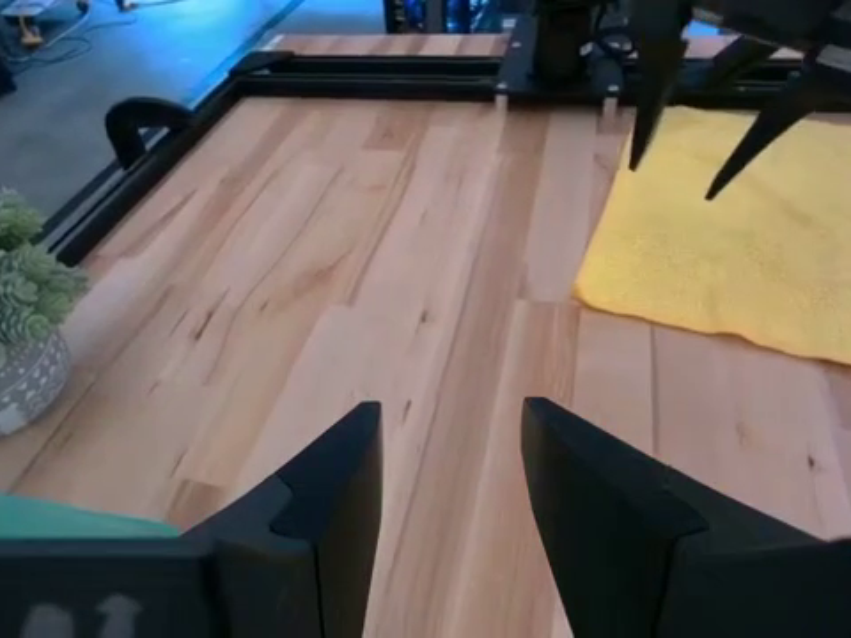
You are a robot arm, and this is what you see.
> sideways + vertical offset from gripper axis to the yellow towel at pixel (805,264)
right: 27.1 centimeters, then down: 3.9 centimeters
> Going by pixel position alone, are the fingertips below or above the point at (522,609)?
above
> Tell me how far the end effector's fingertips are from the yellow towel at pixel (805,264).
around 39.6 centimeters
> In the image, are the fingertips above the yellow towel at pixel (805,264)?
no
